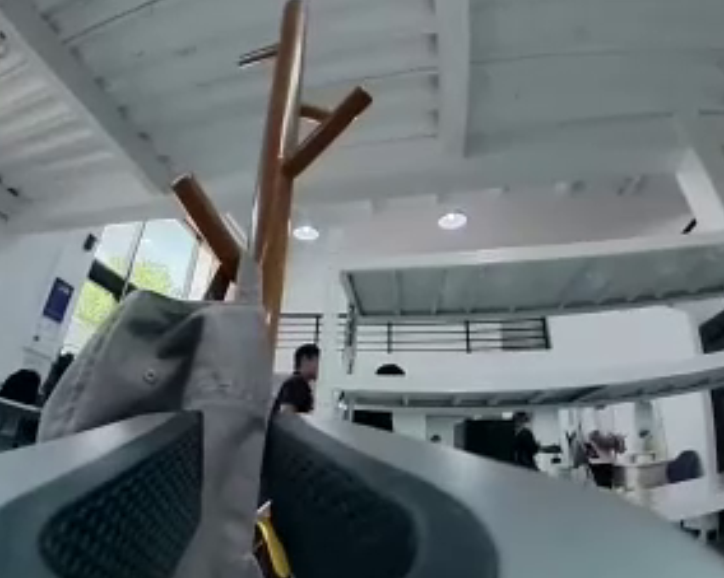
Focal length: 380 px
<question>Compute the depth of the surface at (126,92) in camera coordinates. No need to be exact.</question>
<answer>It's 177cm away.</answer>
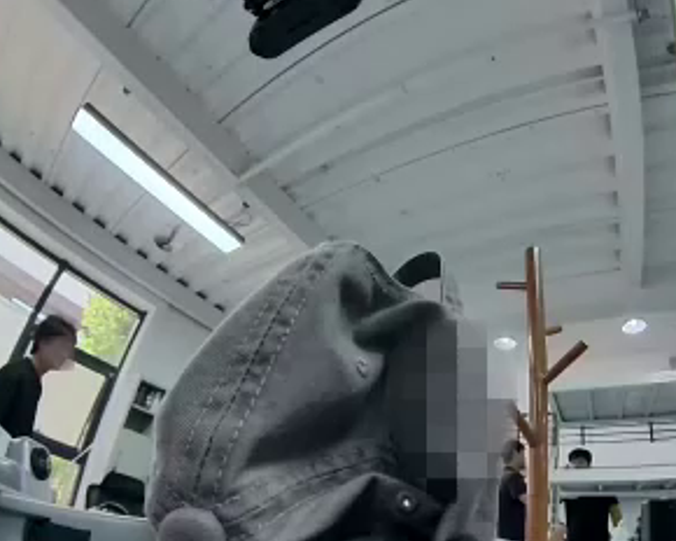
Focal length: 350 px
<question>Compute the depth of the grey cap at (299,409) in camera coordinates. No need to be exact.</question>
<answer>It's 11cm away.</answer>
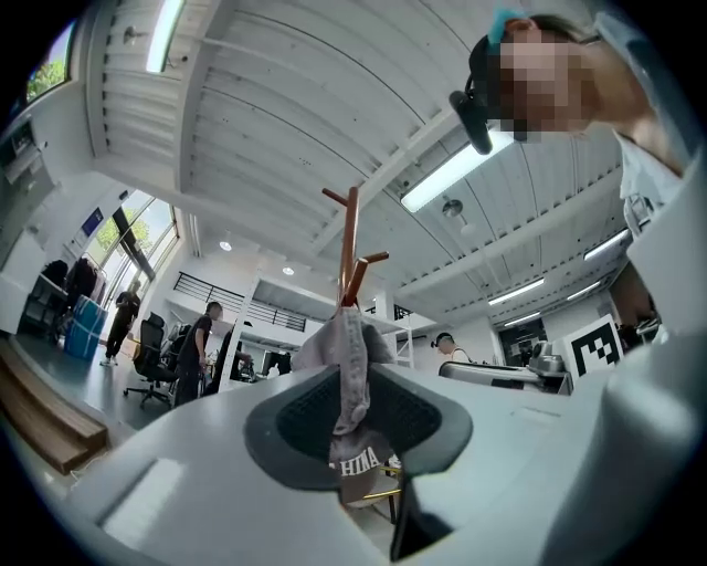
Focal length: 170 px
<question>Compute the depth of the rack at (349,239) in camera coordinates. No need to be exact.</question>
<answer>It's 37cm away.</answer>
